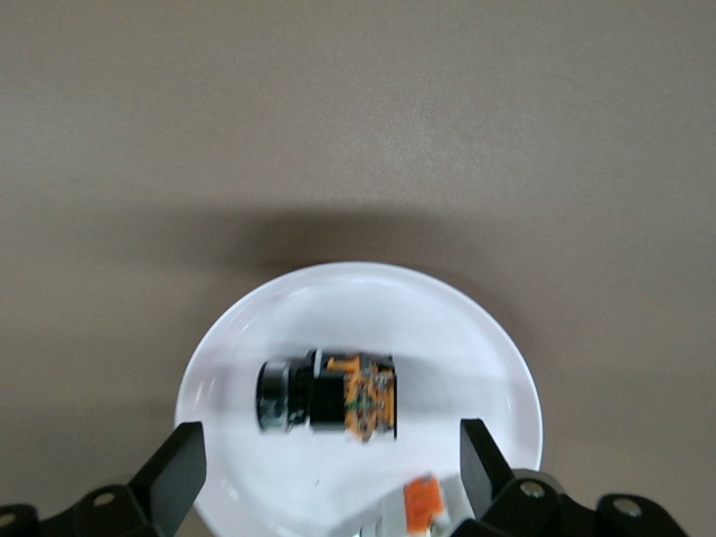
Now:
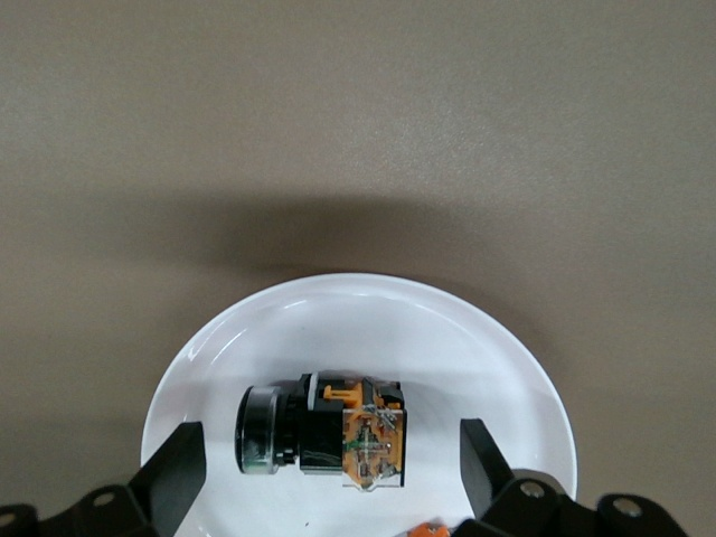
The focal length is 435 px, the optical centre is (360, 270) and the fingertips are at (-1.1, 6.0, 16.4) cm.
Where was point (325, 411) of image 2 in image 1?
[329, 378]
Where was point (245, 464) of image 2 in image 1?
[264, 426]
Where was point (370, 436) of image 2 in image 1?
[367, 397]
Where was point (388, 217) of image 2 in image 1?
[378, 218]
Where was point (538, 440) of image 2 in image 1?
[512, 406]
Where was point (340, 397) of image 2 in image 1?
[341, 367]
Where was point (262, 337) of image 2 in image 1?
[274, 320]
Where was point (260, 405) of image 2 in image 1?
[274, 376]
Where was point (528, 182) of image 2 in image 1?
[491, 182]
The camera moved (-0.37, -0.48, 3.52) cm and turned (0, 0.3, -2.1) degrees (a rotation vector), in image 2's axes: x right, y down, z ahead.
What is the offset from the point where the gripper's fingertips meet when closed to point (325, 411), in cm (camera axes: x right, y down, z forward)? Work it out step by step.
Same point in image 1: (329, 378)
Lens distortion: small
Without the rotation = (329, 378) rotated by (0, -0.3, 2.1) degrees = (323, 377)
Parallax in y = 377 - 411 = -34 px
Pixels from centre = 377 - 270 = 107 px
Depth = (focal length * move down - pixels from centre * move ahead) / parallax = (435 * (-0.48) - 107 * 3.52) / (-34) = (-208.8 - 376.64) / (-34) = -585.44 / (-34) = 17.2 cm
Right of the camera = (x - centre x) * depth / focal length = (325 - 360) * 17.2 / 435 = -1.4 cm
Down from the camera = (y - centre y) * depth / focal length = (411 - 270) * 17.2 / 435 = 5.6 cm
From the fingertips = (right, down, depth) - fingertips = (-1.4, 5.6, 17.2) - (-1.1, 6.0, 16.4) = (-0.3, -0.4, 0.8) cm
Between the fingers? maybe
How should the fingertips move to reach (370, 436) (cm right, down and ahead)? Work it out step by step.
Same point in image 1: (367, 397)
Lens distortion: small
Without the rotation = (367, 397) rotated by (0, -0.3, 2.1) degrees = (360, 397)
Parallax in y = 397 - 436 = -39 px
Pixels from centre = 397 - 270 = 127 px
Depth = (focal length * move down - pixels from centre * move ahead) / parallax = (435 * (-0.48) - 127 * 3.52) / (-39) = (-208.8 - 447.04) / (-39) = -655.84 / (-39) = 16.8 cm
Right of the camera = (x - centre x) * depth / focal length = (370 - 360) * 16.8 / 435 = 0.4 cm
Down from the camera = (y - centre y) * depth / focal length = (436 - 270) * 16.8 / 435 = 6.4 cm
From the fingertips = (right, down, depth) - fingertips = (0.4, 6.4, 16.8) - (-1.1, 6.0, 16.4) = (1.5, 0.4, 0.4) cm
Between the fingers? yes
